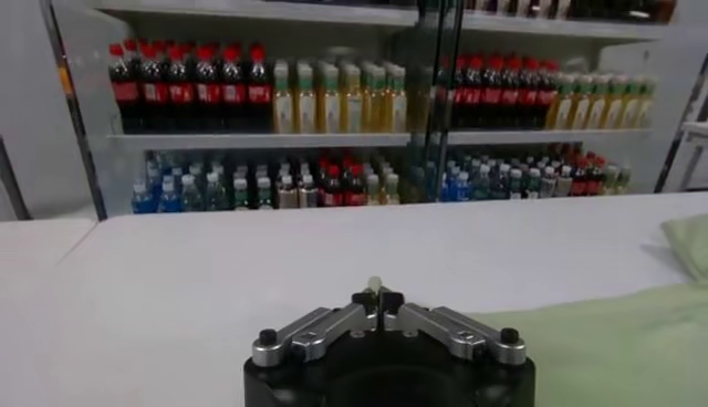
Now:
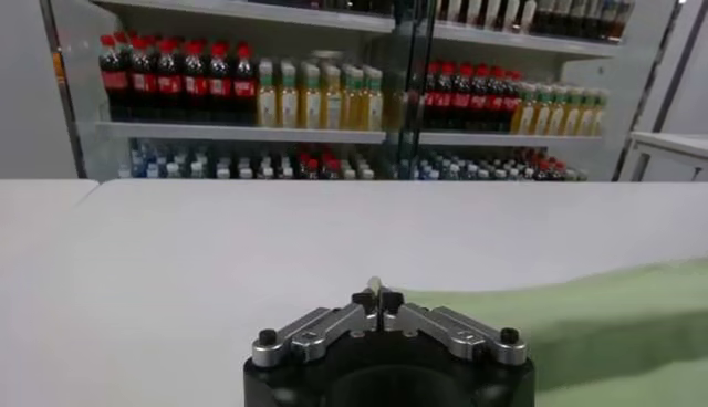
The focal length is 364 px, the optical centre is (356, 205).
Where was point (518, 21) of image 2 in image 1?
[554, 6]
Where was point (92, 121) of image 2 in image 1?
[104, 134]
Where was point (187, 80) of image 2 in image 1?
[199, 87]
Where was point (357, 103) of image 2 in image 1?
[380, 103]
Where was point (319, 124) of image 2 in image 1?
[339, 128]
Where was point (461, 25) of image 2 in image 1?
[491, 14]
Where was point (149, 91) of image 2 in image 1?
[161, 101]
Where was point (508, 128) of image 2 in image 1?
[543, 123]
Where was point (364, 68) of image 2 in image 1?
[386, 65]
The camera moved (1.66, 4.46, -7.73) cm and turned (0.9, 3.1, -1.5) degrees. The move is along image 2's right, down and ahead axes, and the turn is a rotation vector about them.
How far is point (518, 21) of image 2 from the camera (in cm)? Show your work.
Match in image 1: (554, 6)
Lens distortion: small
Without the rotation = (554, 6) rotated by (-0.9, -3.1, 1.5) degrees = (533, 23)
Shift in x = 533 - 518 = 15 px
Pixels from centre = 533 - 356 = 177 px
Depth = (focal length * move right - pixels from centre * move ahead) / shift = (364 * 1.66 - 177 * (-7.73)) / 15 = (604.24 - (-1368.21)) / 15 = 1972.45 / 15 = 131.5 cm
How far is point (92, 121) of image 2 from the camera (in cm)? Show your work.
Match in image 1: (104, 134)
Lens distortion: small
Without the rotation = (104, 134) rotated by (-0.9, -3.1, 1.5) degrees = (77, 130)
Shift in x = 77 - 92 = -15 px
Pixels from centre = 77 - 356 = -279 px
Depth = (focal length * move right - pixels from centre * move ahead) / shift = (364 * 1.66 - (-279) * (-7.73)) / (-15) = (604.24 - 2156.67) / (-15) = -1552.43 / (-15) = 103.5 cm
